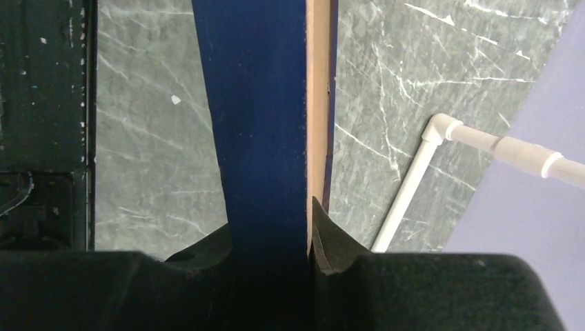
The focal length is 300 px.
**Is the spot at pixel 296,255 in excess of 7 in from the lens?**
no

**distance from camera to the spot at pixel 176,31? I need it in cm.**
29.4

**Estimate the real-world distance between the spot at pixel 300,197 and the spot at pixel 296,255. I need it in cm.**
1.8

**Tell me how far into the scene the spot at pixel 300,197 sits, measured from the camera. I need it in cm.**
7.1

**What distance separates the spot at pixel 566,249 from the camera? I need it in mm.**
522

